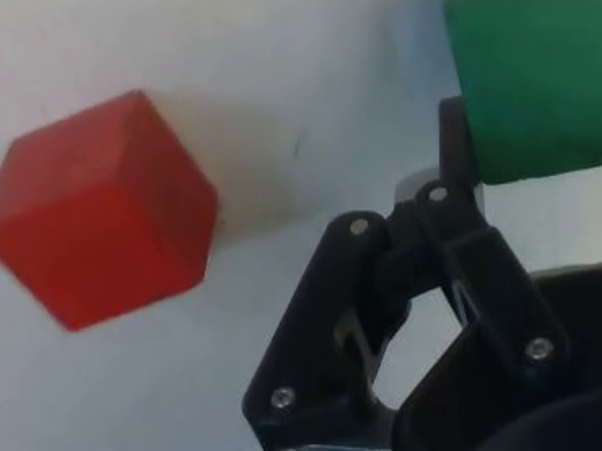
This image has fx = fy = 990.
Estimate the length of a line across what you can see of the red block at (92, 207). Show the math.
Physical size ≈ 6.5 cm
Endpoints: (58, 122), (134, 308)
Size in pixels = √((134 - 58)² + (308 - 122)²) = 201 px
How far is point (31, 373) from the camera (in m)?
0.403
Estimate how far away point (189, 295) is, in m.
0.380
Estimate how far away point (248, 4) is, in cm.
30.3
